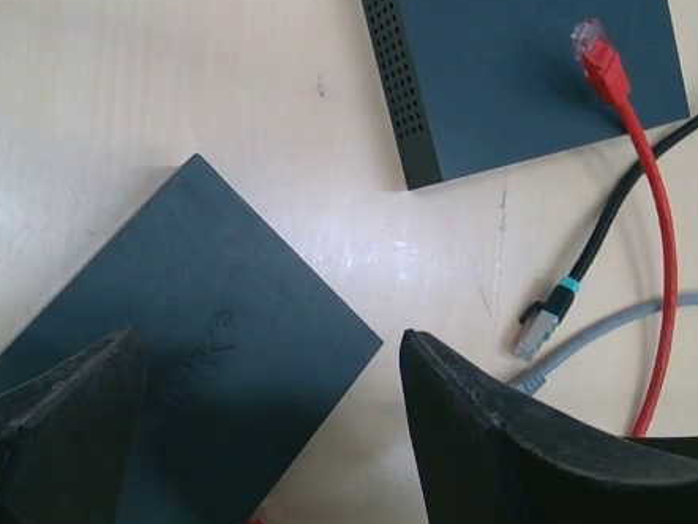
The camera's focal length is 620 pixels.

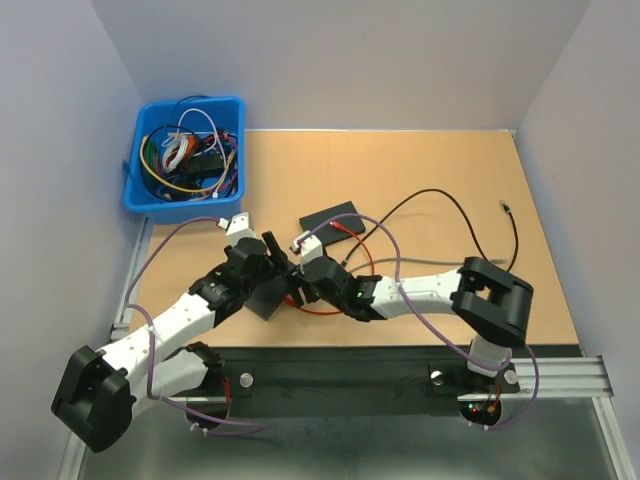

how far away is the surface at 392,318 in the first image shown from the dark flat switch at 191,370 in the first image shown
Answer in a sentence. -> My estimate is 9.5 centimetres.
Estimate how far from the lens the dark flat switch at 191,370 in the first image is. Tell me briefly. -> 19.9 centimetres or so.
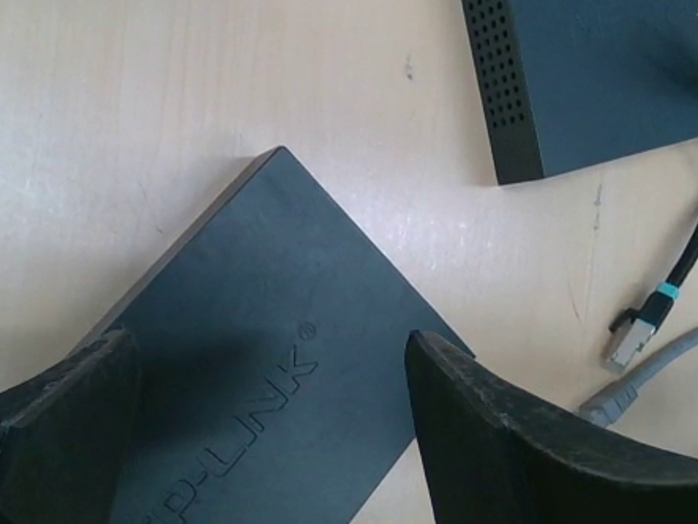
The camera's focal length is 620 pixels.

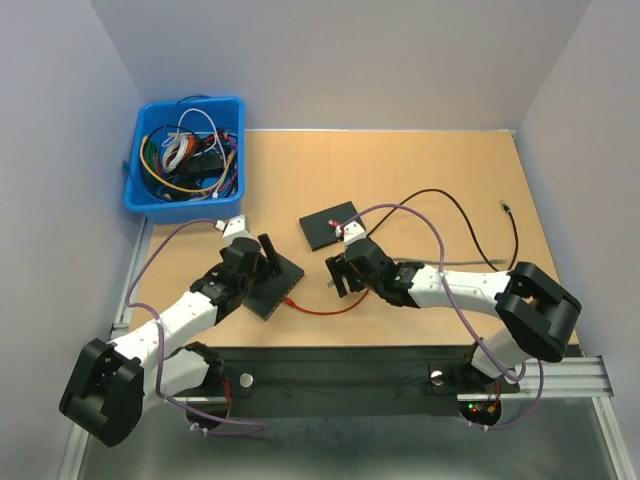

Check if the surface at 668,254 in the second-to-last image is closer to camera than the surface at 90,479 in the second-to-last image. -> No.
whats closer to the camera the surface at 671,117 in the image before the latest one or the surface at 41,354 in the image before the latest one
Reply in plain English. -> Looks like the surface at 41,354 in the image before the latest one.
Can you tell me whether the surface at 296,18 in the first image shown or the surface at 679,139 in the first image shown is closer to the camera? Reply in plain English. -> The surface at 296,18 in the first image shown, by the look of it.
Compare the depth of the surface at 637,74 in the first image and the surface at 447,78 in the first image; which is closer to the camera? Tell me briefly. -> the surface at 447,78 in the first image
